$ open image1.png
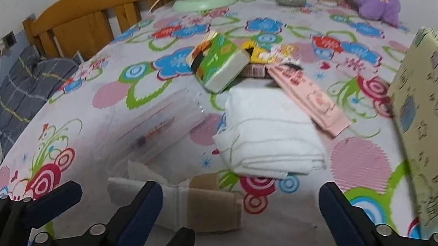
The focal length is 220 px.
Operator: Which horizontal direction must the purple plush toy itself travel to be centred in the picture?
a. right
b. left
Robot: b
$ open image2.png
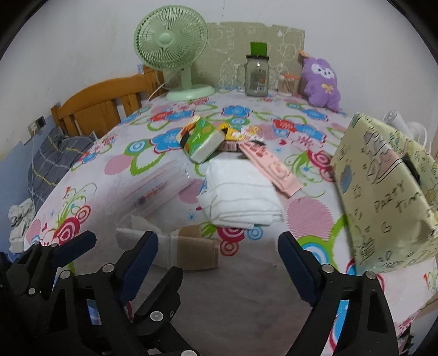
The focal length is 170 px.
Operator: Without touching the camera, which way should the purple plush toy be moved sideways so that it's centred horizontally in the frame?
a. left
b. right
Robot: a
